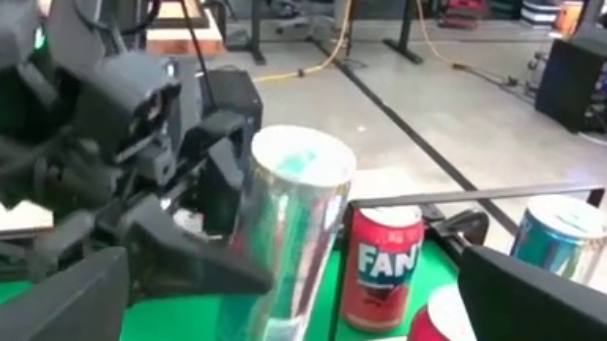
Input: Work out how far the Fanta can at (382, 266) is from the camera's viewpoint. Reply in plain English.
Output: The Fanta can at (382, 266) has a depth from the camera of 1.5 ft.
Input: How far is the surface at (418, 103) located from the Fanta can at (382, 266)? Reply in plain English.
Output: The surface at (418, 103) and the Fanta can at (382, 266) are 10.6 ft apart.
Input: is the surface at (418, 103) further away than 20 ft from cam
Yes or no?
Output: No.
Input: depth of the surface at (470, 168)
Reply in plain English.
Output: The surface at (470, 168) sits 9.1 ft from the camera.
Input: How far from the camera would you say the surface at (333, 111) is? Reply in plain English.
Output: The distance from the camera to the surface at (333, 111) is 11.0 ft.
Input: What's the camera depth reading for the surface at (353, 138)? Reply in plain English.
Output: The camera is separated from the surface at (353, 138) by 9.8 ft.
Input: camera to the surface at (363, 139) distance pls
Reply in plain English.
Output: The z-distance from the camera to the surface at (363, 139) is 9.8 ft.
